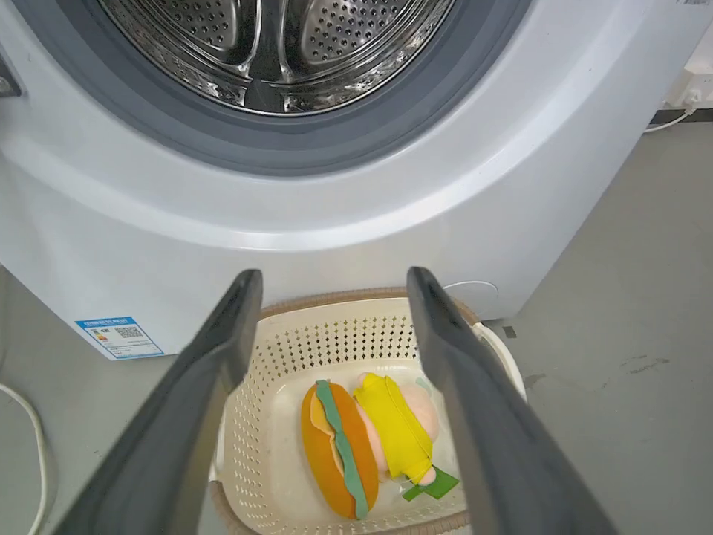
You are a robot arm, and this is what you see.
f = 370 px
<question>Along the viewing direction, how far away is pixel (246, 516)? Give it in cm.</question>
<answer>32.4</answer>
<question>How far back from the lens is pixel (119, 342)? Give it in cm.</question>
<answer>47.0</answer>
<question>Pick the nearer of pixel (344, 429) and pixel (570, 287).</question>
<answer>pixel (344, 429)</answer>
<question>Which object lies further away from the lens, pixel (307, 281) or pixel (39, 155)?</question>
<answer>pixel (307, 281)</answer>
